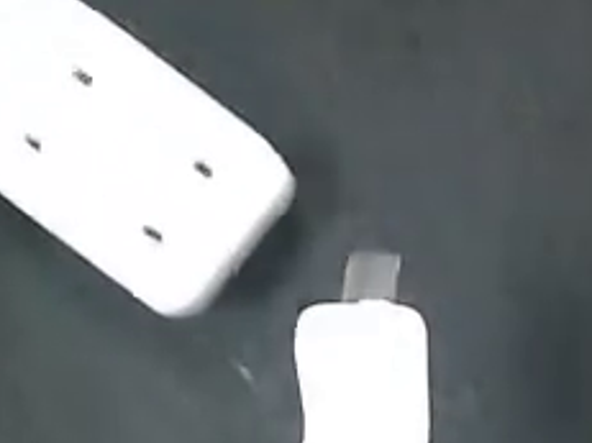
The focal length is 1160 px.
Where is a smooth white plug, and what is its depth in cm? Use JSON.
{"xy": [42, 96], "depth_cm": 16.3}
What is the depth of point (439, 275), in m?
0.188
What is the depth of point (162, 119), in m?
0.164
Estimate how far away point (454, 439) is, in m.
0.189
